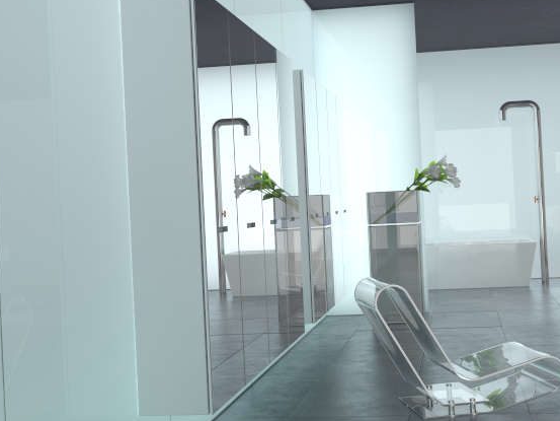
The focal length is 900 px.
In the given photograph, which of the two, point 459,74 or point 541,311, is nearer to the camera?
point 541,311

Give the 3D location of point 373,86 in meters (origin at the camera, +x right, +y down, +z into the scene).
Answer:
(1.14, -1.51, 10.91)

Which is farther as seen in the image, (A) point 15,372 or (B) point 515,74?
(B) point 515,74

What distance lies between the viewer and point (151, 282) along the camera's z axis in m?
4.70

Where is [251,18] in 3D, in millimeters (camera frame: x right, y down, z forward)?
(-242, -1649, 7733)

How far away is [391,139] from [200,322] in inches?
261

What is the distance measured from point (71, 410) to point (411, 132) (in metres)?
7.53

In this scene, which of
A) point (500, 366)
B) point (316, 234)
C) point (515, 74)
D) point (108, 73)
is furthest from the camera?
point (515, 74)

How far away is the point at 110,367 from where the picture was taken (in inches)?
173

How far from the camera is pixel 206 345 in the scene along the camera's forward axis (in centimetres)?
466

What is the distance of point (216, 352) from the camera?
4.74m

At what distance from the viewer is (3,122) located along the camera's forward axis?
3477 millimetres

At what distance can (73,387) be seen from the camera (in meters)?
3.98

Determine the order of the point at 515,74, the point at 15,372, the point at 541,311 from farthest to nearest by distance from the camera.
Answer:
the point at 515,74 > the point at 541,311 > the point at 15,372

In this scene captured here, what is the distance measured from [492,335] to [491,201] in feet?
19.1

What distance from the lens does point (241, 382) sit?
5.23 m

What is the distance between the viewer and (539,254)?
14.2m

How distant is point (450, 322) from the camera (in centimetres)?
995

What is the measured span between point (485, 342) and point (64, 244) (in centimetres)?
549

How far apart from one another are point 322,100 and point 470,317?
323cm

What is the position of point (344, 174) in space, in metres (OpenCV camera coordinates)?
(0.75, -0.41, 10.34)

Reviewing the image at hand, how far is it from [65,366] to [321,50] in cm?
772
